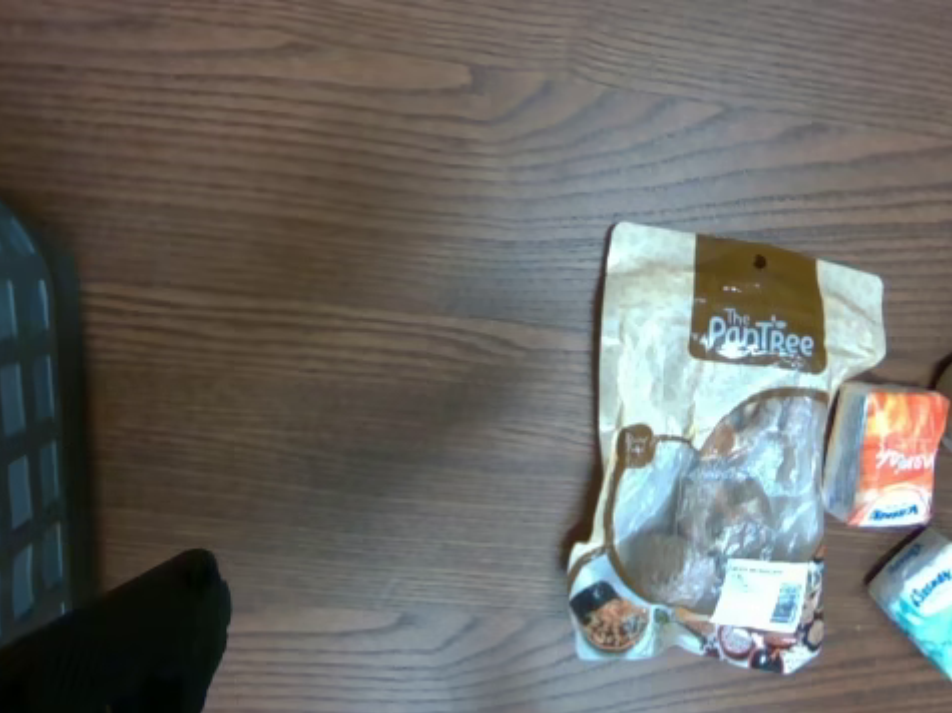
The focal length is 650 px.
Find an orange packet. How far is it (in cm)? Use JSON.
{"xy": [890, 419], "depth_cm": 33.3}
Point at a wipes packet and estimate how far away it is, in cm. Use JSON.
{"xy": [918, 589], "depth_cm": 35.6}
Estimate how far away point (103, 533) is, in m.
0.325
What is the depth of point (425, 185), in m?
0.320
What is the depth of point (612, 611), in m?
0.331
